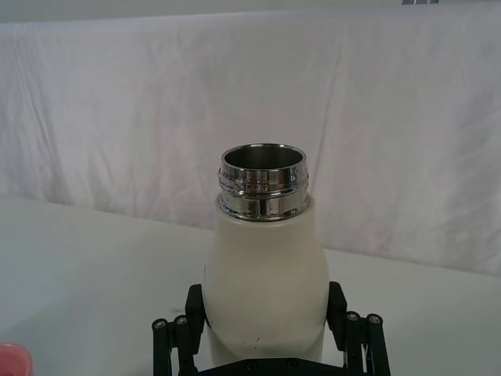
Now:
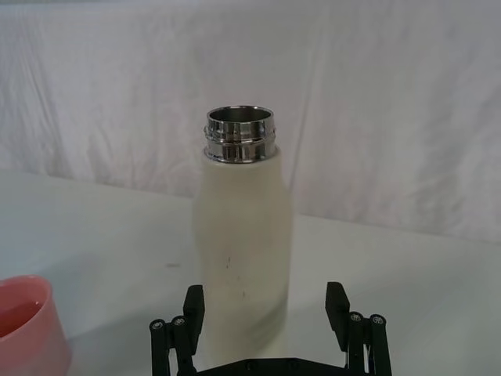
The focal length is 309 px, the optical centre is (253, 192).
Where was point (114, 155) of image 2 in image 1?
[115, 179]
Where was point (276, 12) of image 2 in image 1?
[291, 29]
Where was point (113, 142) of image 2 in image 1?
[114, 165]
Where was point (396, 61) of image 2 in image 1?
[424, 81]
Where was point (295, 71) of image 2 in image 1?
[311, 92]
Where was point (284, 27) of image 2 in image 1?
[299, 45]
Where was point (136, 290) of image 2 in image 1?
[135, 344]
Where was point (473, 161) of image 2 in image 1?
out of view
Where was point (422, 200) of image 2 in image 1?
[452, 231]
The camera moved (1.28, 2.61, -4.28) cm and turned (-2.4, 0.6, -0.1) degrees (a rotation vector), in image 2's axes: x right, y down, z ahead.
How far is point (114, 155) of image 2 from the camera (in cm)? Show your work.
In image 1: (115, 179)
Lens distortion: small
Corrected for the turn = (115, 179) rotated by (2.4, -0.6, 0.1) degrees = (111, 166)
Disparity in y = 166 - 155 = 11 px
Pixels from centre = 166 - 192 = -26 px
Depth = (focal length * move down - pixels from centre * move ahead) / disparity = (309 * 2.61 - (-26) * (-4.28)) / 11 = (806.49 - 111.28) / 11 = 695.21 / 11 = 63.2 cm
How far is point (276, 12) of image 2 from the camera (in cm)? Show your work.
In image 1: (291, 29)
Lens distortion: small
Corrected for the turn = (291, 29) rotated by (2.4, -0.6, 0.1) degrees = (289, 12)
Disparity in x = 289 - 276 = 13 px
Pixels from centre = 289 - 253 = 36 px
Depth = (focal length * move right - pixels from centre * move ahead) / disparity = (309 * 1.28 - 36 * (-4.28)) / 13 = (395.52 - (-154.08)) / 13 = 549.6 / 13 = 42.3 cm
